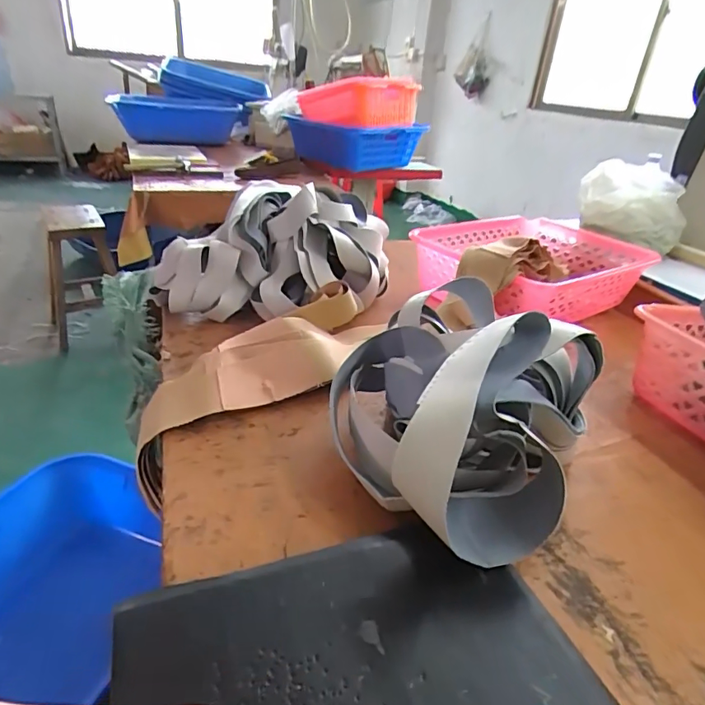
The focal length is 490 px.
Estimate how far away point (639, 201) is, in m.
1.04
